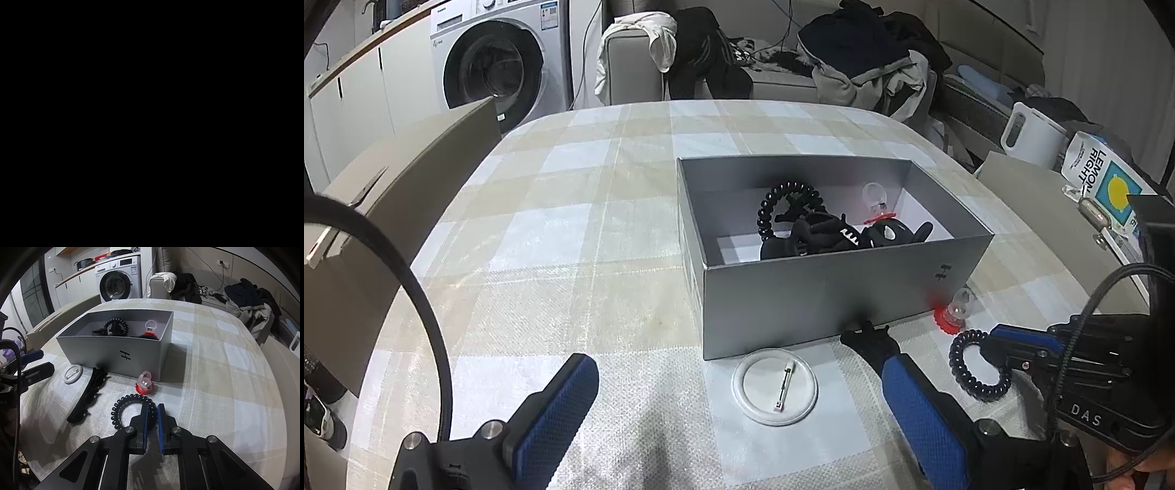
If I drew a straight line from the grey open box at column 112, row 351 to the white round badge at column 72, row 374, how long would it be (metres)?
0.099 m

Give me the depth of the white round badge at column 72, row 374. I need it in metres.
0.164 m

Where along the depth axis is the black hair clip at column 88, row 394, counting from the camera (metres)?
0.132 m

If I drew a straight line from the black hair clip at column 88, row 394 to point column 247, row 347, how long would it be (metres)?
0.344 m

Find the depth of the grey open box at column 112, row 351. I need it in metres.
0.131 m

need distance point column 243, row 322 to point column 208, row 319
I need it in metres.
0.876 m

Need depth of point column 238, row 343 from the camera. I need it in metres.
0.218 m

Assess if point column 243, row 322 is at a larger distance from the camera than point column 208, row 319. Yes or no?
yes

